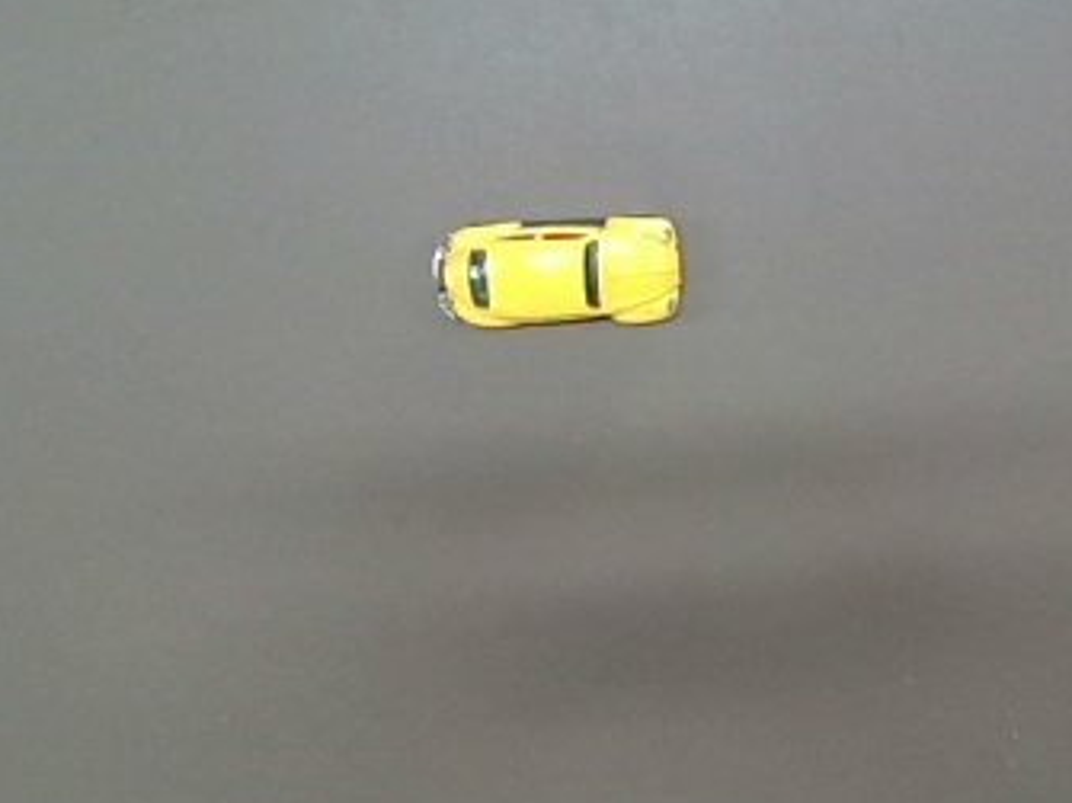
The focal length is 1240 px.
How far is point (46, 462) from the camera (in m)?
0.592
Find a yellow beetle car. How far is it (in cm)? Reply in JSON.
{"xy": [558, 273], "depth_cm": 54.2}
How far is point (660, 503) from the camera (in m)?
0.595
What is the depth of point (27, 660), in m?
0.613
